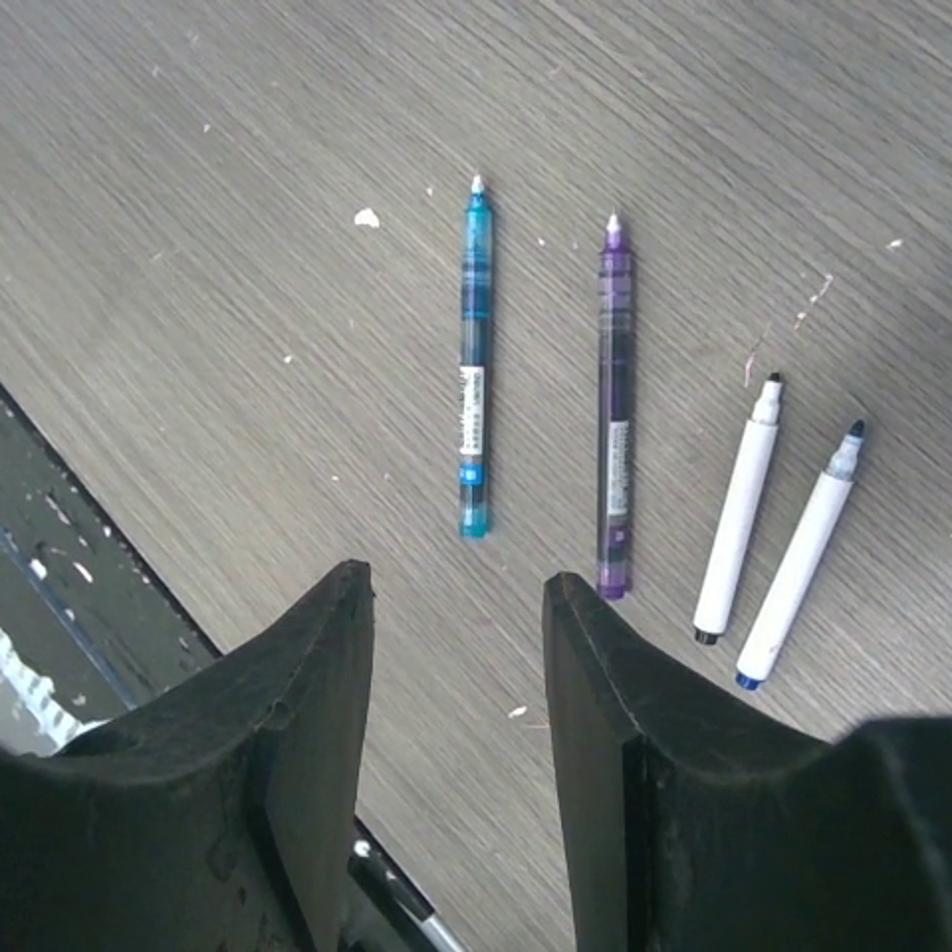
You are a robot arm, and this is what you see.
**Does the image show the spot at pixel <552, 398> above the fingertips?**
Yes

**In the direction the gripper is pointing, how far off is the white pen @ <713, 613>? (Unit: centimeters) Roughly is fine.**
6

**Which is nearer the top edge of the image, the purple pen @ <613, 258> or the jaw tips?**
The purple pen @ <613, 258>

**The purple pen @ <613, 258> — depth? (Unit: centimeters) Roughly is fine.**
26

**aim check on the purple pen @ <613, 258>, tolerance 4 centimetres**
No

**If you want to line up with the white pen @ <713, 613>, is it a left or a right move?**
right

